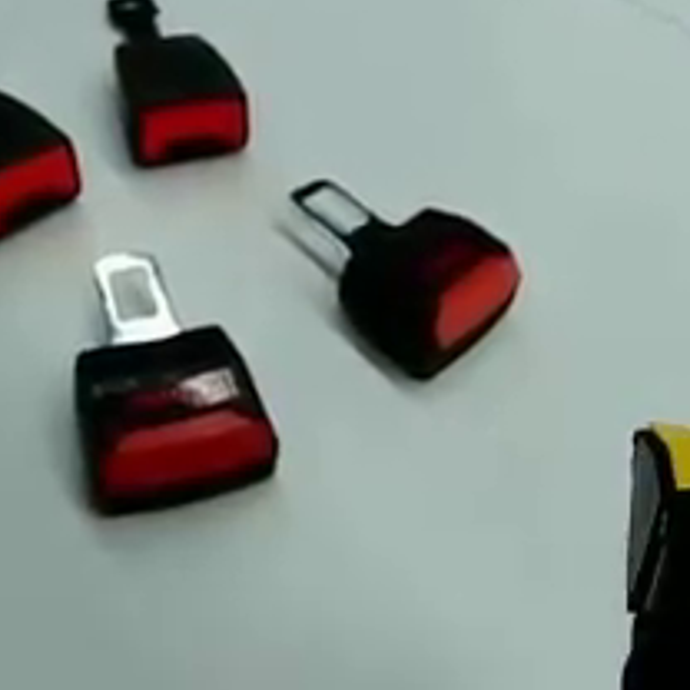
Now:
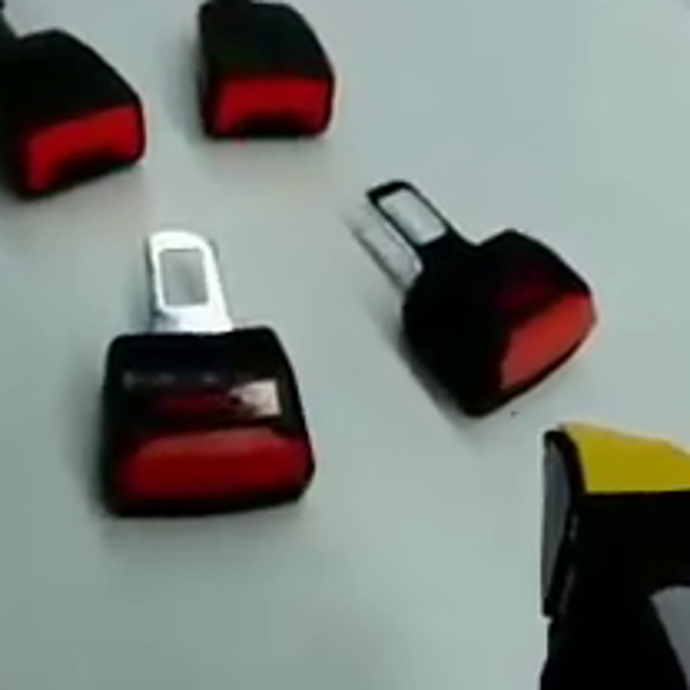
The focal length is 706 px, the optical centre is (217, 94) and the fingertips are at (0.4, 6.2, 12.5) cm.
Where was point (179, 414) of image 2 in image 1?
[147, 414]
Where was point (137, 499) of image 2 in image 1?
[121, 497]
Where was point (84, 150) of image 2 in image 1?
[26, 194]
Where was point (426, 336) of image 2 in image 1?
[364, 315]
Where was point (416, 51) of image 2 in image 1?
[323, 60]
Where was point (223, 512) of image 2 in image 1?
[201, 498]
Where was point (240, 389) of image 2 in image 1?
[198, 384]
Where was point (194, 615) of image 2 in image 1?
[190, 596]
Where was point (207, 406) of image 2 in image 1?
[170, 403]
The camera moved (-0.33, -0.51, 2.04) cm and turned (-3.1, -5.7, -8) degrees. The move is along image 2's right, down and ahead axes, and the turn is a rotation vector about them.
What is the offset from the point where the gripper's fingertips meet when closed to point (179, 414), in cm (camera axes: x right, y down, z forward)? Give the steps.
Same point in image 1: (147, 414)
Lens distortion: noticeable, but triangulation still works here
Without the rotation = (147, 414) rotated by (3.1, 5.7, 8) degrees = (178, 359)
Shift in y = 359 − 414 = -55 px
Pixels from centre = 359 − 94 = 265 px
Depth = (focal length × move down − pixels from centre × move ahead) / shift = (706 × (-0.51) − 265 × 2.04) / (-55) = (-360.06 − 540.6) / (-55) = -900.66 / (-55) = 16.4 cm
Right of the camera ≈ -1.0 cm
Down from the camera ≈ 8.0 cm
Offset = (right, down, depth) − fingertips = (-1.0, 8.0, 16.4) − (0.4, 6.2, 12.5) = (-1.4, 1.8, 3.9) cm
Would closing now pinch that exact spot? no
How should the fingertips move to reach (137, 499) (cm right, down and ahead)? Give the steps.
Same point in image 1: (121, 497)
Lens distortion: noticeable, but triangulation still works here
Without the rotation = (121, 497) rotated by (3.1, 5.7, 8) degrees = (143, 432)
Shift in y = 432 − 499 = -67 px
Pixels from centre = 432 − 94 = 338 px
Depth = (focal length × move down − pixels from centre × move ahead) / shift = (706 × (-0.51) − 338 × 2.04) / (-67) = (-360.06 − 689.52) / (-67) = -1049.58 / (-67) = 15.7 cm
Right of the camera ≈ -2.0 cm
Down from the camera ≈ 10.3 cm
Offset = (right, down, depth) − fingertips = (-2.0, 10.3, 15.7) − (0.4, 6.2, 12.5) = (-2.4, 4.1, 3.2) cm
Would closing now pinch that exact spot? no
